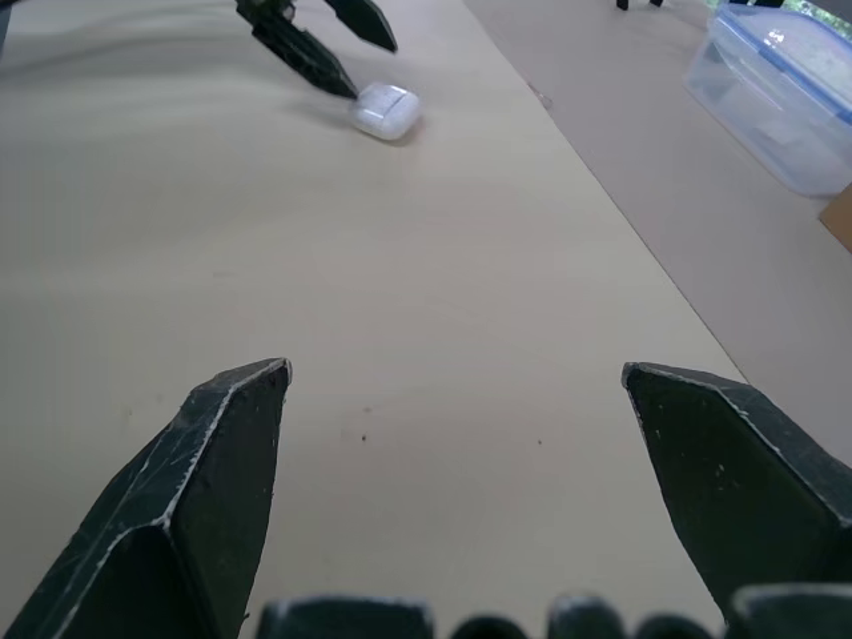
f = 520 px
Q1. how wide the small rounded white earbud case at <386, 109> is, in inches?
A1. 1.6 inches

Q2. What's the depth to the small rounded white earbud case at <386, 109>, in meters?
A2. 0.351 meters

